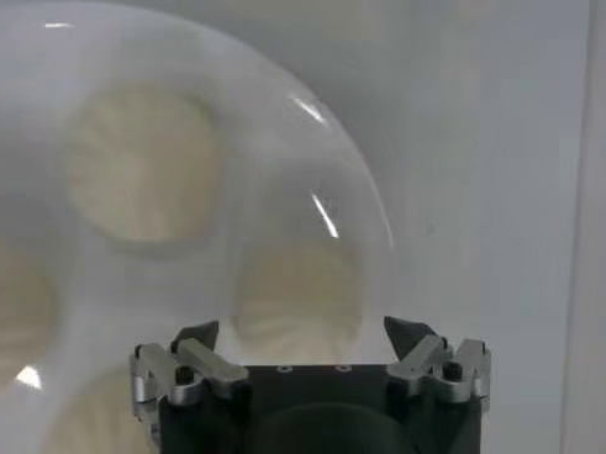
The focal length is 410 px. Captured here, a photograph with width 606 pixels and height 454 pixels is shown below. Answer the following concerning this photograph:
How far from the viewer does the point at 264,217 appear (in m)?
0.244

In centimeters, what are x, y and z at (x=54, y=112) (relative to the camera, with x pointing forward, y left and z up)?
(20.1, 12.6, 5.8)

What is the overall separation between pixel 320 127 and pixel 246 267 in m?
0.092

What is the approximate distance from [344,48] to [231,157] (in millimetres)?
110

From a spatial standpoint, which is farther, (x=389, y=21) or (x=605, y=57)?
(x=605, y=57)

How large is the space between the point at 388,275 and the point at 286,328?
7.1cm

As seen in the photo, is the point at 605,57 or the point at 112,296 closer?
the point at 112,296

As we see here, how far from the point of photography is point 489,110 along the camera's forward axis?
1.037ft

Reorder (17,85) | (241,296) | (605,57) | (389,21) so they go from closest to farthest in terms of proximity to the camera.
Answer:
(17,85), (241,296), (389,21), (605,57)

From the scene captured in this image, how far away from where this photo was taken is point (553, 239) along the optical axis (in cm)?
34.0

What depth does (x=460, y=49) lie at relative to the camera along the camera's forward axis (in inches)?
12.07

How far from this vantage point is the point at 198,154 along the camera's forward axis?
0.230 meters

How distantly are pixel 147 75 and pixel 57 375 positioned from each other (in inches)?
6.48

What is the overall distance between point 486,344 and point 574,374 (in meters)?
0.097

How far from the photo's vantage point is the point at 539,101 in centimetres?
33.4

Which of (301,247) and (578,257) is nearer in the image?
(301,247)

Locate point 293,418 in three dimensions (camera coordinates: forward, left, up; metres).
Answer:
(0.131, 0.003, -0.063)

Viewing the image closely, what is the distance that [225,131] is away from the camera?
0.231 meters

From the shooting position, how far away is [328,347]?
10.00 inches

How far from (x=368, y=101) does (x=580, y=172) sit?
20.6cm

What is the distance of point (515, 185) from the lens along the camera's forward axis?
32.5cm

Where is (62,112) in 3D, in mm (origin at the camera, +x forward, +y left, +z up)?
(202, 123, 58)

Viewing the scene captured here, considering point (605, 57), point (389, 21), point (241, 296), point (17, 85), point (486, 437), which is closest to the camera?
point (17, 85)
